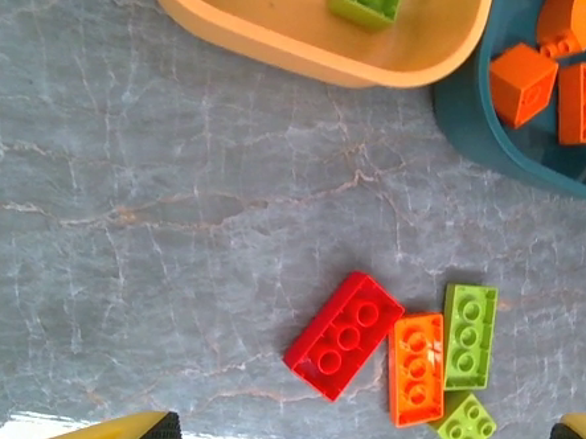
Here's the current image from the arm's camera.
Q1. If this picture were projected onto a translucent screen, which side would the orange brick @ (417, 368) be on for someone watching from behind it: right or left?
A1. left

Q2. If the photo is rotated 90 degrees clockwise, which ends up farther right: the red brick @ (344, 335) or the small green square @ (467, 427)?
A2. the red brick

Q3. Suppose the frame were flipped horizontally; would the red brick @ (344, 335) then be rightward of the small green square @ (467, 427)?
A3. yes

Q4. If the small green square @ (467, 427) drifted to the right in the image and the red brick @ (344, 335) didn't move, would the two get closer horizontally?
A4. no

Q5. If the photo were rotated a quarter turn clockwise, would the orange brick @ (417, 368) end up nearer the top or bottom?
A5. bottom

